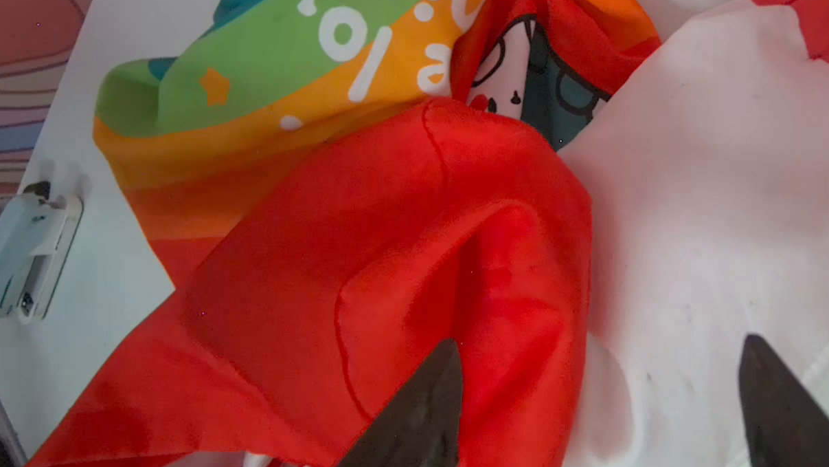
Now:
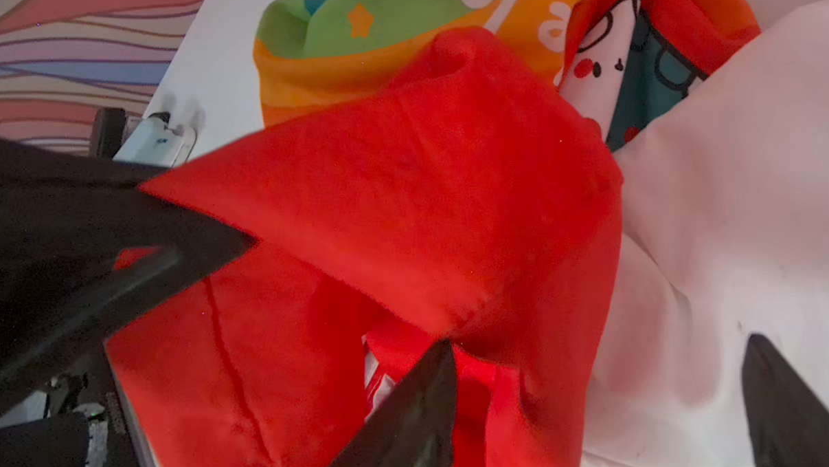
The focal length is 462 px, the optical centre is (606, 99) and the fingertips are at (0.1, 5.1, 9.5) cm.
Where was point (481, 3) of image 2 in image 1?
[347, 54]
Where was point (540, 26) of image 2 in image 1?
[418, 73]
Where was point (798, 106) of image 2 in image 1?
[696, 126]
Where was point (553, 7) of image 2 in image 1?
[429, 50]
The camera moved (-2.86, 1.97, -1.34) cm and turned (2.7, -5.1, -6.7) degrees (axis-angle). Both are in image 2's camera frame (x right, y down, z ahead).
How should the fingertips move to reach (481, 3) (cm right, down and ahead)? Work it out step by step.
In image 1: (347, 54)
Lens distortion: small
With the camera's turn undone = (347, 54) rotated by (-2.7, 5.1, 6.7) degrees = (405, 51)
Shift in x = 405 - 481 = -76 px
Pixels from centre = 405 - 606 = -201 px
Depth = (focal length × move right - pixels from centre × move ahead) / shift = (462 × (-2.86) - (-201) × (-1.34)) / (-76) = (-1321.32 - 269.34) / (-76) = -1590.66 / (-76) = 20.9 cm
Right of the camera ≈ -5.7 cm
Down from the camera ≈ -4.1 cm
From the fingertips = (right, down, depth) - fingertips = (-5.7, -4.1, 20.9) - (0.1, 5.1, 9.5) = (-5.8, -9.2, 11.4) cm
Between the fingers? no
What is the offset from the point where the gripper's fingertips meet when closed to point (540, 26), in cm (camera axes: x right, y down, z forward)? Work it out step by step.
In image 1: (418, 73)
Lens distortion: small
With the camera's turn undone = (418, 73) rotated by (-2.7, 5.1, 6.7) degrees = (468, 77)
Shift in x = 468 - 540 = -72 px
Pixels from centre = 468 - 606 = -138 px
Depth = (focal length × move right - pixels from centre × move ahead) / shift = (462 × (-2.86) - (-138) × (-1.34)) / (-72) = (-1321.32 - 184.92) / (-72) = -1506.24 / (-72) = 20.9 cm
Right of the camera ≈ -3.0 cm
Down from the camera ≈ -3.1 cm
From the fingertips = (right, down, depth) - fingertips = (-3.0, -3.1, 20.9) - (0.1, 5.1, 9.5) = (-3.1, -8.2, 11.4) cm
Between the fingers? no
